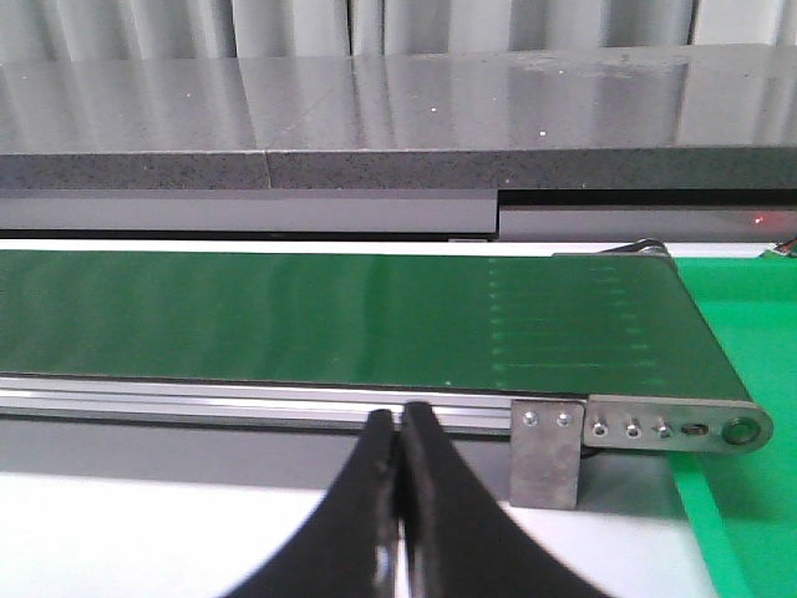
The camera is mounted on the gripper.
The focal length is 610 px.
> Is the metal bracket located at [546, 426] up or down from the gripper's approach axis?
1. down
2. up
1
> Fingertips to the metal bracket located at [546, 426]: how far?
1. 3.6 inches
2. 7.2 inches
2
